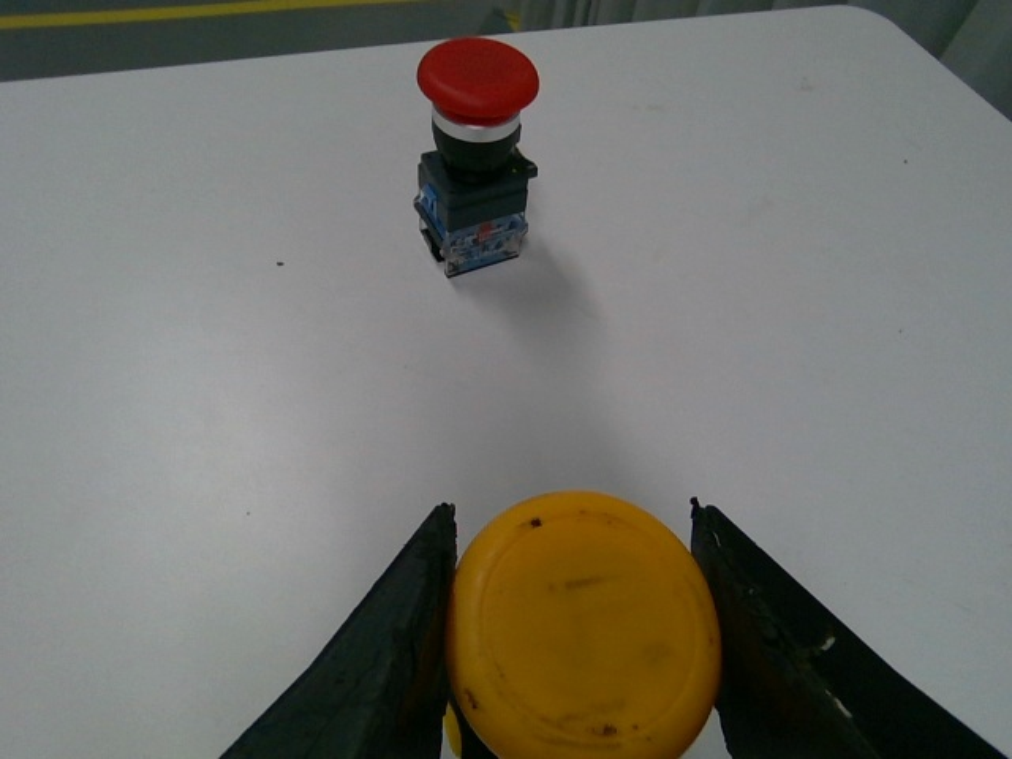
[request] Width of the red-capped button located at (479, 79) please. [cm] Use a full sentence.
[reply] Side to side, the width of the red-capped button located at (479, 79) is about 3.7 centimetres.
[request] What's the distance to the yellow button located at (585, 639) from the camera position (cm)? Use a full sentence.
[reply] From the viewpoint of this photo, the yellow button located at (585, 639) is 7.8 centimetres away.
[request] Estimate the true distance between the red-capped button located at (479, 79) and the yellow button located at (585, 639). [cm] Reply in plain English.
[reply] Straight-line distance, the red-capped button located at (479, 79) to the yellow button located at (585, 639): 16.9 centimetres.
